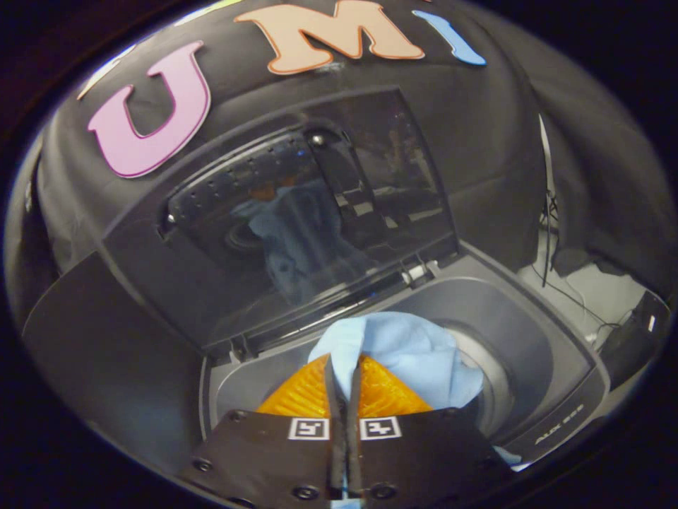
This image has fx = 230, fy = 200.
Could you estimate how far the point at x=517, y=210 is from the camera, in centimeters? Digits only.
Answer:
51.7
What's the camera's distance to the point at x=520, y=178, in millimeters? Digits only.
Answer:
466
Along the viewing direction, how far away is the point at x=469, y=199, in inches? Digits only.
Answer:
18.1
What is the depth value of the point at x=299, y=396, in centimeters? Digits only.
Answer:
8.1
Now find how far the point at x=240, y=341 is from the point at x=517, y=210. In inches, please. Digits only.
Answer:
29.4
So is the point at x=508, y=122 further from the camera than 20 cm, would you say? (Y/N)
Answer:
Y
